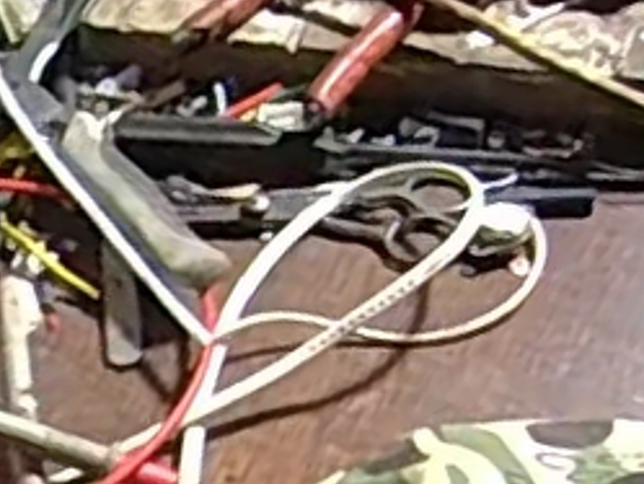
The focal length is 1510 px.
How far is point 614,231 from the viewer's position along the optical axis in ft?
1.709

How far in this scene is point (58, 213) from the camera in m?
0.527

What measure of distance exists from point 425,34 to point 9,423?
225 millimetres

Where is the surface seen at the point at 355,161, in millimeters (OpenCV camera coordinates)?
(12, -29, 546)

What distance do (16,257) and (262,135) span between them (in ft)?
0.318

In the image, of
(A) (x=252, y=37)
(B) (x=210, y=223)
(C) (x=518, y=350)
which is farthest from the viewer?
(A) (x=252, y=37)

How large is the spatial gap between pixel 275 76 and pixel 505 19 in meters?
0.091

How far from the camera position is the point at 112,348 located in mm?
486

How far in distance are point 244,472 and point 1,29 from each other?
0.262m

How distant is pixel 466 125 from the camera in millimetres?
553

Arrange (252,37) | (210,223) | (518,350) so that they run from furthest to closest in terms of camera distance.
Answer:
(252,37) > (210,223) > (518,350)

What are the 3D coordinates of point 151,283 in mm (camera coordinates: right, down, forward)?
(-55, 13, 492)

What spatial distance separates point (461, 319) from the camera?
1.617 ft

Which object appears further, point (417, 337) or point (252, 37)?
point (252, 37)

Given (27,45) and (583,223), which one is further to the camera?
(27,45)

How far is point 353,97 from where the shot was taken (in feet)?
1.854

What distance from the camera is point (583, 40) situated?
557 mm

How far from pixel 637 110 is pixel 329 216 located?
0.116m

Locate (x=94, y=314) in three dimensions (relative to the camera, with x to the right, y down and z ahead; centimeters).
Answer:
(-7.5, 2.4, 50.1)

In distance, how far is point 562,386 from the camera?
1.530 ft

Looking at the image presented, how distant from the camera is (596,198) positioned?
20.93 inches
